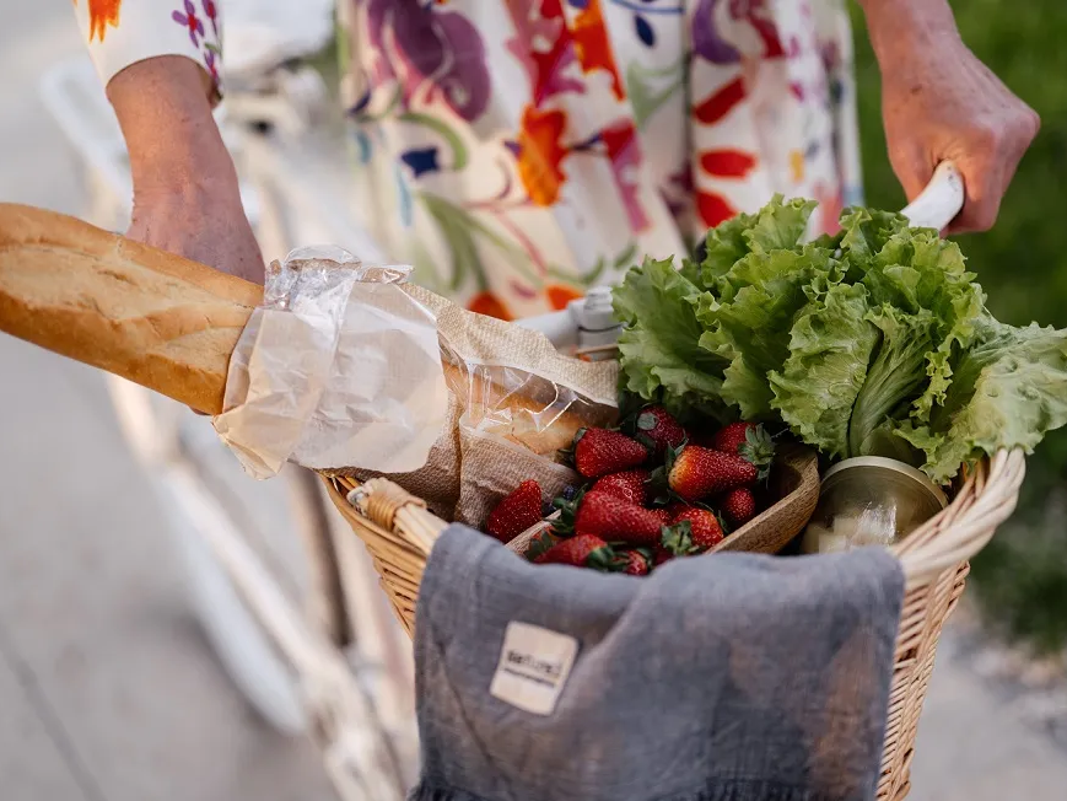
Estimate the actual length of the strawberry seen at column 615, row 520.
5.0 cm.
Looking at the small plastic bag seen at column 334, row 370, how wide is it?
12.9 cm.
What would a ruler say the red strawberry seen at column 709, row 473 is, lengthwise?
4.9 cm.
